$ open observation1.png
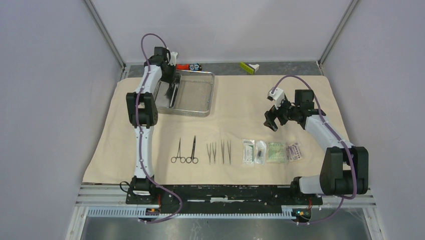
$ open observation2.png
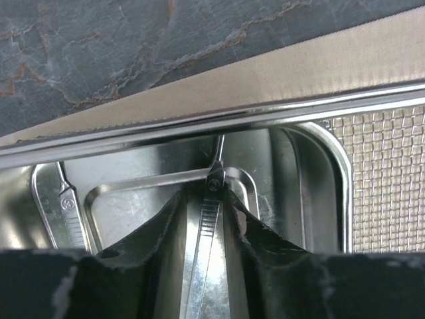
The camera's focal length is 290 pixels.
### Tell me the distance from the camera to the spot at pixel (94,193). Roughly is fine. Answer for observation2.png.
16 cm.

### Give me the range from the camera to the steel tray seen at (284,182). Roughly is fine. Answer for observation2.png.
16 cm.

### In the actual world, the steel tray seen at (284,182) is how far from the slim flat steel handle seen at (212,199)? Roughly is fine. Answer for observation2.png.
4 cm.

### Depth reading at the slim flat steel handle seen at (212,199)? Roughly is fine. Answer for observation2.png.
15 cm.

